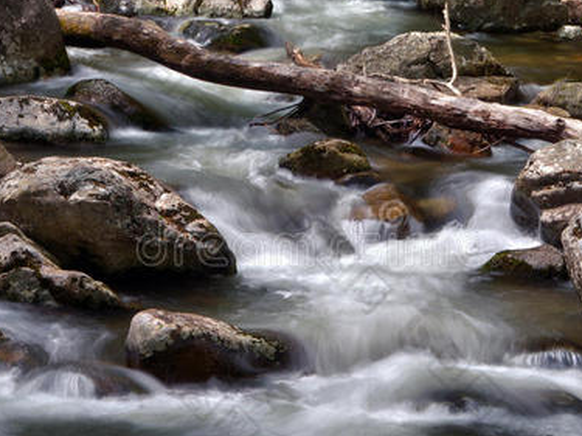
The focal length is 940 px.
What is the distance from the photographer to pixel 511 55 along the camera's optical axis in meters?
13.0

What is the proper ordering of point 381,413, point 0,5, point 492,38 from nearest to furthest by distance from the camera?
point 381,413 < point 0,5 < point 492,38

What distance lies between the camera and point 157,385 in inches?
206

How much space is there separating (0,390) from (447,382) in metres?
2.52

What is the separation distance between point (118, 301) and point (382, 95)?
374 cm

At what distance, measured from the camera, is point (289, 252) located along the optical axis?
7.45m

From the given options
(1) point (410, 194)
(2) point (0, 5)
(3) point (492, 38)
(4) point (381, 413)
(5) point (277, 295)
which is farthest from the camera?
(3) point (492, 38)

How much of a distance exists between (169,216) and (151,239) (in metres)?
0.27

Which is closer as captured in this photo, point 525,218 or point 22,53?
point 525,218

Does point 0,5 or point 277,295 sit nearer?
point 277,295

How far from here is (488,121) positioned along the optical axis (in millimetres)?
8528

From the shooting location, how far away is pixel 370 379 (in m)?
5.59

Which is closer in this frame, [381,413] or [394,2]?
[381,413]

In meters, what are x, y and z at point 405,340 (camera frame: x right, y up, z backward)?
(0.74, -0.79, -6.01)

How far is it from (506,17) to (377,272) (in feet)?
28.0

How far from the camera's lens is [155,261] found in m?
6.49

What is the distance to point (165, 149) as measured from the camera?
9301mm

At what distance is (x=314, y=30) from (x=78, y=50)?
3786 millimetres

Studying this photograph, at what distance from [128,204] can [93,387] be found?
1560 mm

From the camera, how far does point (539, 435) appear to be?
16.1 ft

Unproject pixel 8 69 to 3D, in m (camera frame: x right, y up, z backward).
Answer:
(-3.05, 1.61, -10.26)

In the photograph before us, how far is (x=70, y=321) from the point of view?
579 cm

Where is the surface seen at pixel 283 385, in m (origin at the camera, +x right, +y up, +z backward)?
(-0.04, -0.97, -5.44)
